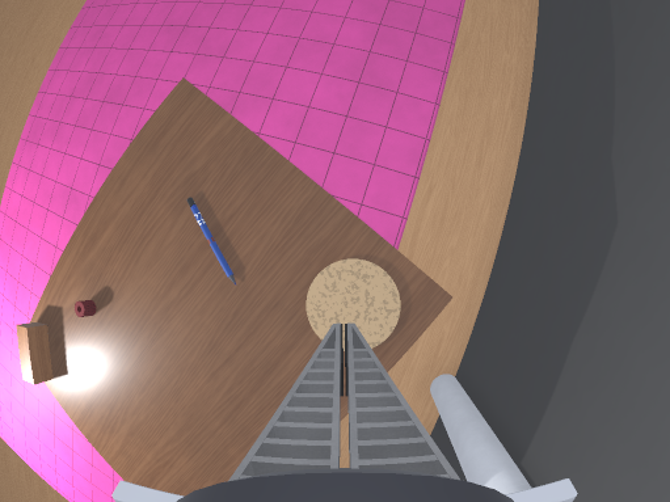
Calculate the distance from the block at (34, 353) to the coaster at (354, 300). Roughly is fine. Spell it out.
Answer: four hundred sixty millimetres
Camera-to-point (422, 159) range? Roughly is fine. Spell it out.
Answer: three hundred fifty millimetres
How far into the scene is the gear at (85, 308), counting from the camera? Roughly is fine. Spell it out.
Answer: three hundred sixty-nine millimetres
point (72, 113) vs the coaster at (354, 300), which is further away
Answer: point (72, 113)
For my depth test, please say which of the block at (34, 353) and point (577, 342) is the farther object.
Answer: point (577, 342)
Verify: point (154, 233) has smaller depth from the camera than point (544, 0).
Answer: yes
